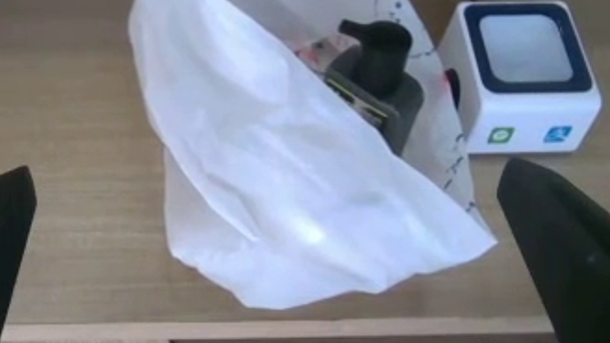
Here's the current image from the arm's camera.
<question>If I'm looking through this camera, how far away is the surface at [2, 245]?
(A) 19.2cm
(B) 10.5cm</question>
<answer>(B)</answer>
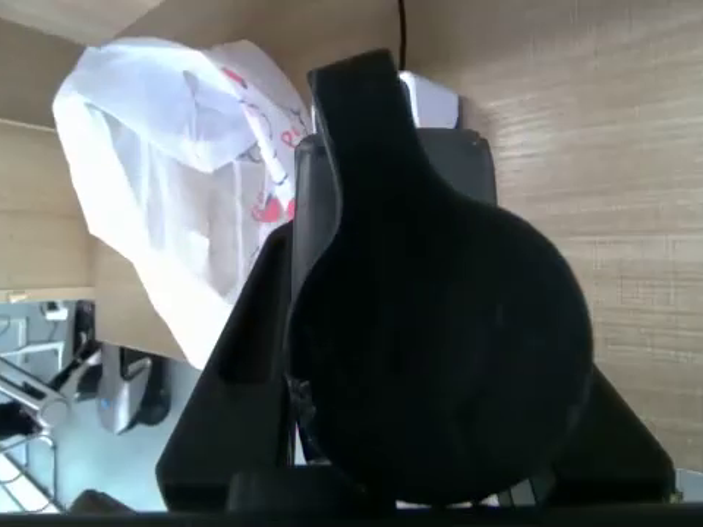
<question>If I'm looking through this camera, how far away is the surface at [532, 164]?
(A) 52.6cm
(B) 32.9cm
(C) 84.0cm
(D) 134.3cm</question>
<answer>(B)</answer>
